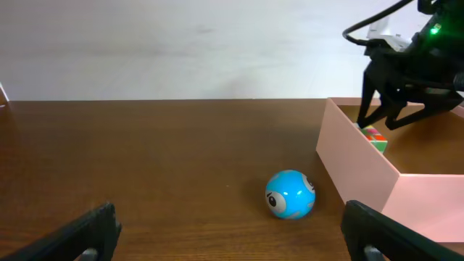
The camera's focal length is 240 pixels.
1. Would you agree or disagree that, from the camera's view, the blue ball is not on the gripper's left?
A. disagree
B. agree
B. agree
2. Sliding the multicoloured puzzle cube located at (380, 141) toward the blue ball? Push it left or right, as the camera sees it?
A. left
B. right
A. left
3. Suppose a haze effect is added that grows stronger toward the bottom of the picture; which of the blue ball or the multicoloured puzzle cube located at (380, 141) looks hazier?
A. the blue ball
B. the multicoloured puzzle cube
A. the blue ball
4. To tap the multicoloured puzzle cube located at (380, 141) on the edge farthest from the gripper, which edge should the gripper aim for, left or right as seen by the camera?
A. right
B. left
A. right
